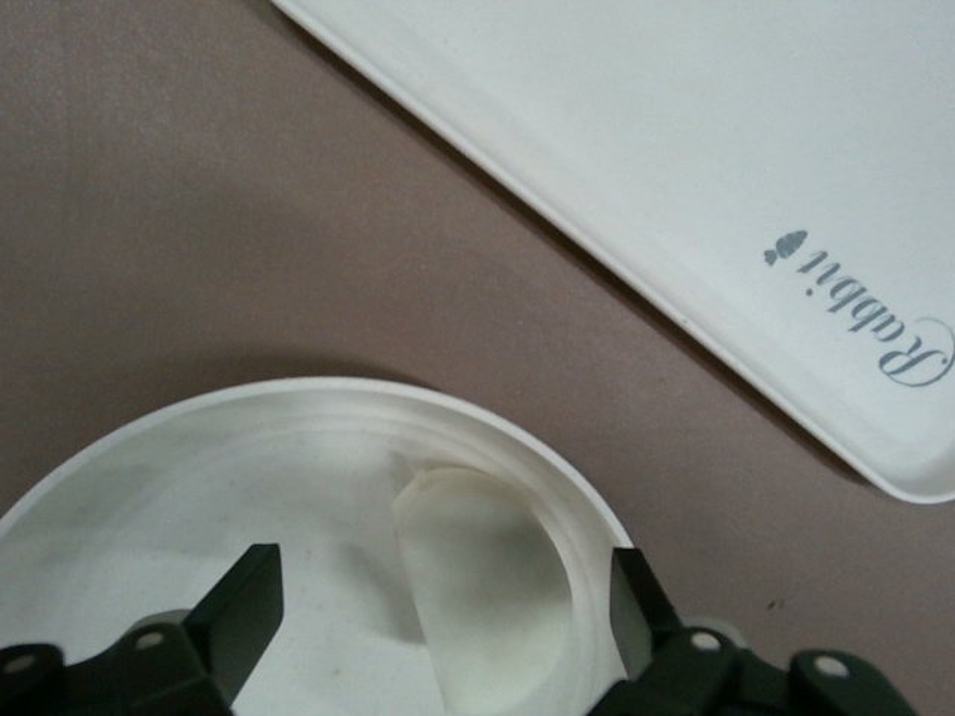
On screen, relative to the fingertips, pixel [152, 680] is lower.
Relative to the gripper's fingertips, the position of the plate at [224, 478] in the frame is higher.
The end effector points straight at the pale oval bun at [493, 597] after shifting 0.5 inches to the right and 0.2 inches down.
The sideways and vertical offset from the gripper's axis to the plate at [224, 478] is 2.4 inches to the left and 1.2 inches up.
